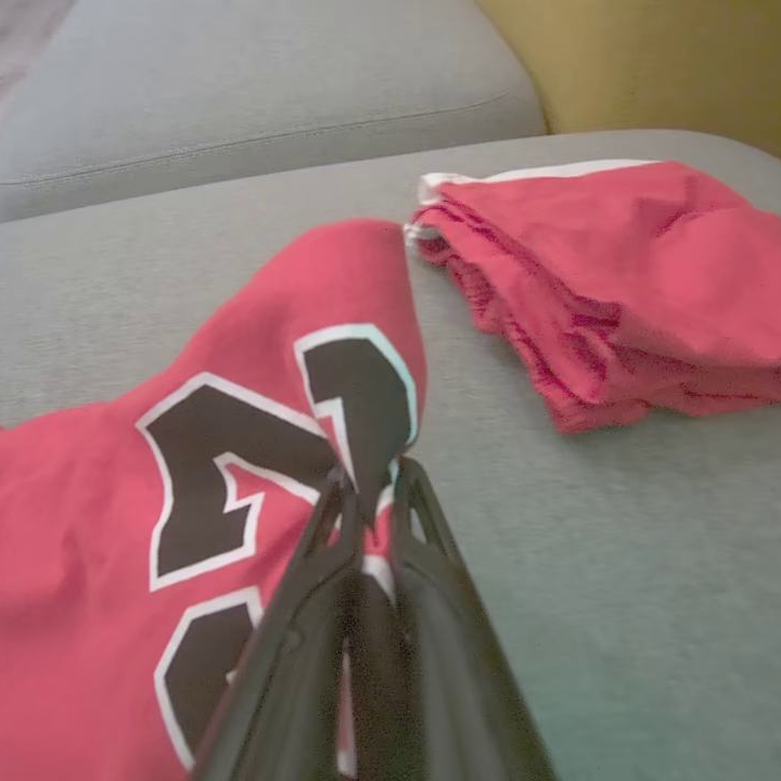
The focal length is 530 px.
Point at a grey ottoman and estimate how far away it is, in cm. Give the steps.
Location: (179, 93)
Opposite edges: (5, 116), (498, 36)
Size in pixels = sqrt((498 - 5)**2 + (116 - 36)**2) = 499 px
Physical size ~ 49.1 cm
Depth = focal length * physical size / size in pixels = 530 * 49.1 / 499 = 52.2 cm
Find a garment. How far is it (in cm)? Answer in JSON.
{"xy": [45, 625], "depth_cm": 14.6}
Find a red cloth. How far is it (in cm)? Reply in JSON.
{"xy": [661, 299], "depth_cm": 18.6}
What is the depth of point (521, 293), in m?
0.193
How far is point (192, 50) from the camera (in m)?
0.513
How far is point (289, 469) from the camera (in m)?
0.116
